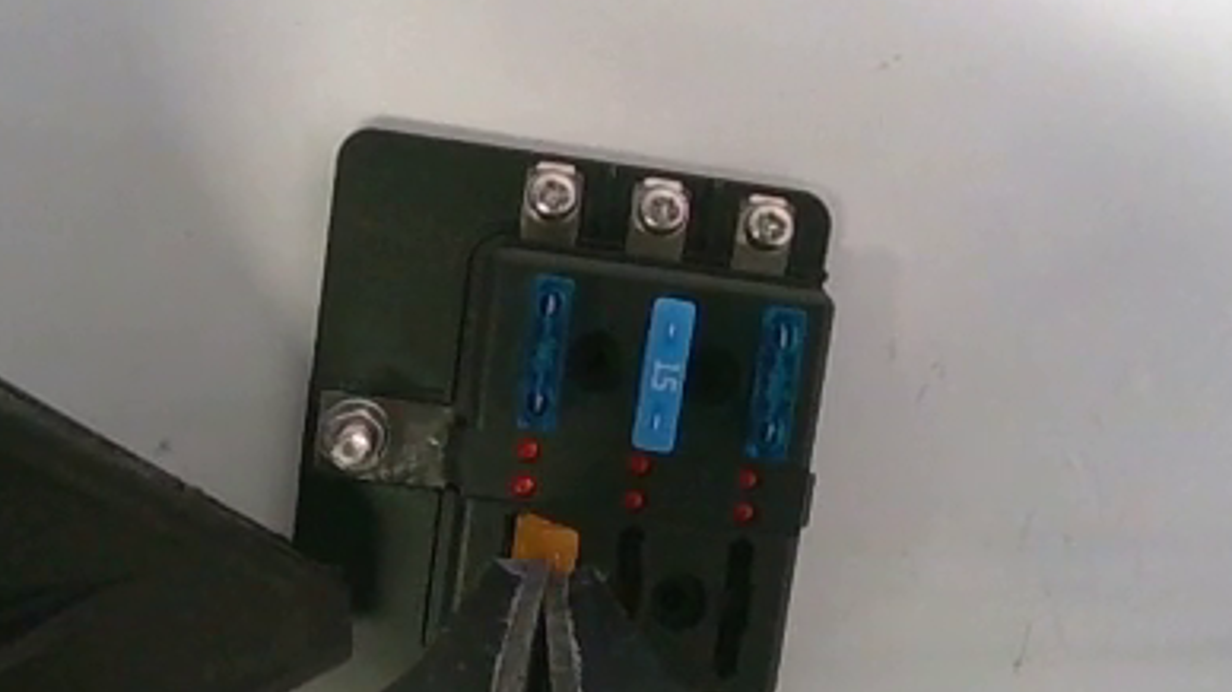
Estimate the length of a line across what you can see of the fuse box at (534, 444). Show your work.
Physical size ≈ 7.0 cm
Edge pixels: (309, 419), (807, 475)
Size in pixels = √((807 - 309)² + (475 - 419)²) = 501 px
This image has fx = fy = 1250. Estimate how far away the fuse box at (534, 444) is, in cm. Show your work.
Distance from the camera = focal length × physical size / size in pixels = 1250 × 7.0 / 501 = 17.5 cm
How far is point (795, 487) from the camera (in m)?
0.171
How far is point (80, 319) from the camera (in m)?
0.180
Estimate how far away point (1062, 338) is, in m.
0.187
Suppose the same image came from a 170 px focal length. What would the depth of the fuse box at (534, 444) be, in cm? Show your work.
Distance from the camera = focal length × physical size / size in pixels = 170 × 7.0 / 501 = 2.4 cm
